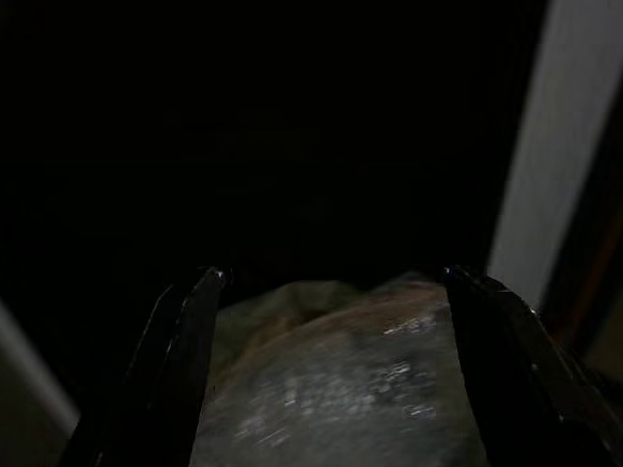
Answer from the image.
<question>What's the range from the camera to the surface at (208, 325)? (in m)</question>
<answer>That's 0.101 meters.</answer>
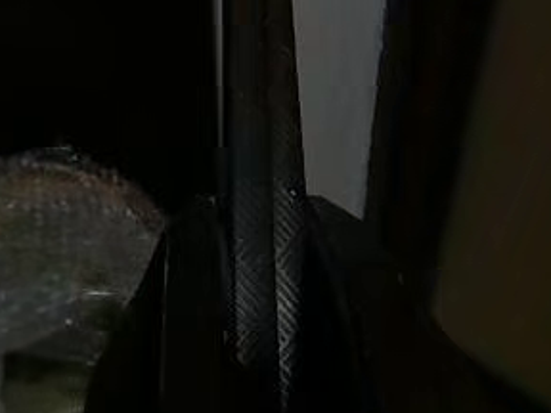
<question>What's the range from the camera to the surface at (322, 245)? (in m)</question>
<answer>That's 0.088 meters.</answer>
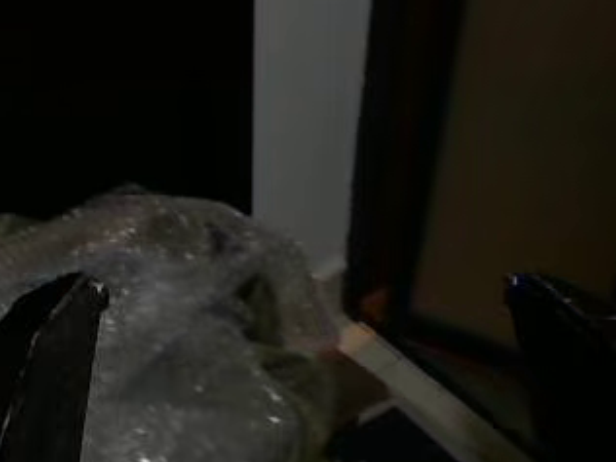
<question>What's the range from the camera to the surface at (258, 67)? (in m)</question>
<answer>That's 0.899 meters.</answer>
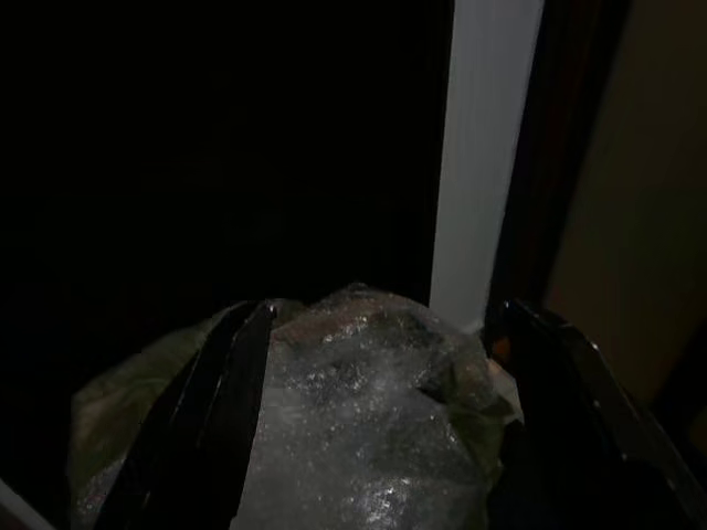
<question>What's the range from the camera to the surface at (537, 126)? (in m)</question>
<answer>That's 0.759 meters.</answer>
